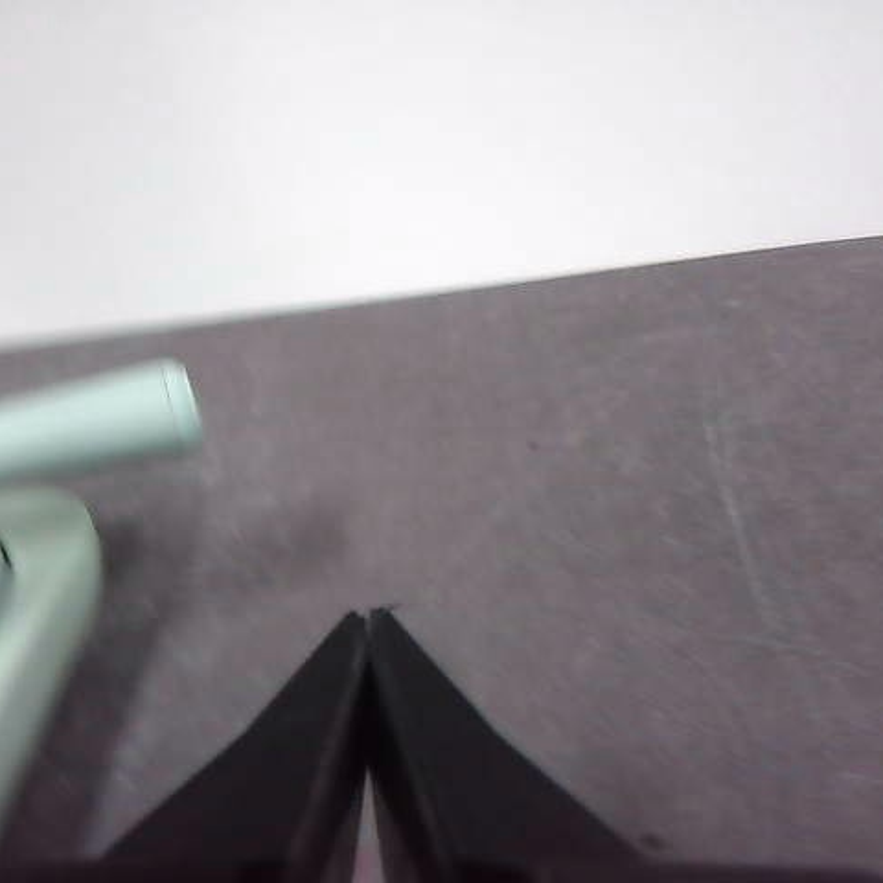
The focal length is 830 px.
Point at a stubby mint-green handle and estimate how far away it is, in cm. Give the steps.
Location: (131, 412)
Endpoints: (74, 382), (90, 468)
Span in pixels = sqrt((90 - 74)^2 + (468 - 382)^2) = 87 px
True span: about 3.3 cm
Distance = focal length * true span / span in pixels = 830 * 3.3 / 87 = 31.5 cm
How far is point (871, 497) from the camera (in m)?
0.380
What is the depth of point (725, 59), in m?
0.635
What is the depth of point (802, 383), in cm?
48.7
